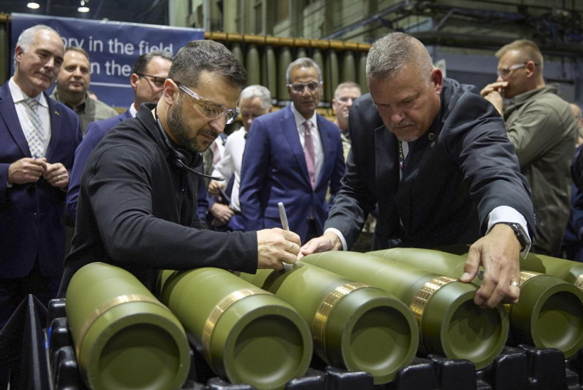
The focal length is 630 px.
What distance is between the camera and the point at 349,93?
18.2ft

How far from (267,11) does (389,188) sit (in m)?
12.2

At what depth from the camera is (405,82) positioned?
75.5 inches

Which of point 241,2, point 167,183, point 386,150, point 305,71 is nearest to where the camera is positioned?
point 167,183

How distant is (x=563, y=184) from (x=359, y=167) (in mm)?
1602

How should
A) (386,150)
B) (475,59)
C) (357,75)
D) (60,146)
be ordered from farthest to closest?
(475,59)
(357,75)
(60,146)
(386,150)

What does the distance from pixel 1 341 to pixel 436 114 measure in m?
1.64

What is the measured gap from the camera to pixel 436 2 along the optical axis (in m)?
9.50

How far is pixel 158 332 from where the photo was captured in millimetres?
1130

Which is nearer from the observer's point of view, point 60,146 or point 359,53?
point 60,146

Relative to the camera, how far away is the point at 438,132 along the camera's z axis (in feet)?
7.03

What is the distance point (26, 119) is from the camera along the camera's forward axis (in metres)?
3.17

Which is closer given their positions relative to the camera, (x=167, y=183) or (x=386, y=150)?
(x=167, y=183)

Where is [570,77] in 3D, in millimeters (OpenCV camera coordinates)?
(4783, -2020, 10660)

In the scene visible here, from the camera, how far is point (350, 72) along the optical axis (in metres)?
6.69

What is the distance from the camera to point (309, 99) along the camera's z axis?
4398mm

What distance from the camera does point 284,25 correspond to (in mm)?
13516

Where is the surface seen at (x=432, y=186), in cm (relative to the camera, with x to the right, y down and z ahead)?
(50, -3, 220)

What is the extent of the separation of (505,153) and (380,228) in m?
0.75

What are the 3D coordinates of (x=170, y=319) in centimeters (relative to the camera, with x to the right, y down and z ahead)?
(-21, 22, 111)

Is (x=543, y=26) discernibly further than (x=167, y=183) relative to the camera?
Yes

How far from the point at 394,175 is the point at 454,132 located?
0.41 metres

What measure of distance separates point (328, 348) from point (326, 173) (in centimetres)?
328
